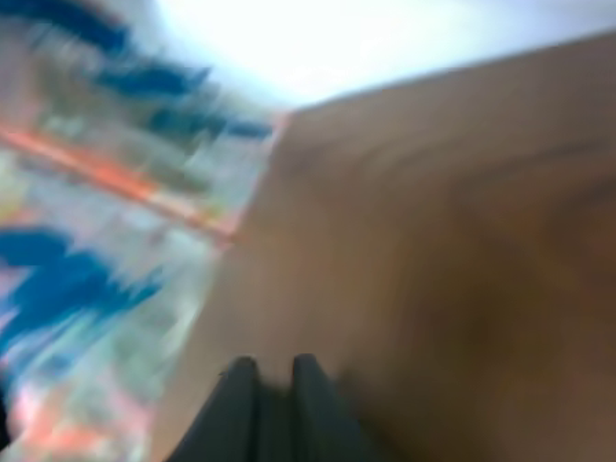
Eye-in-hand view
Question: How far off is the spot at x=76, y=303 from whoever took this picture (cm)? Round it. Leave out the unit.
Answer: 115

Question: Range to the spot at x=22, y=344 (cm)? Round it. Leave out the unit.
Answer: 114

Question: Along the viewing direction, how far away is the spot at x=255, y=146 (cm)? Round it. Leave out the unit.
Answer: 120

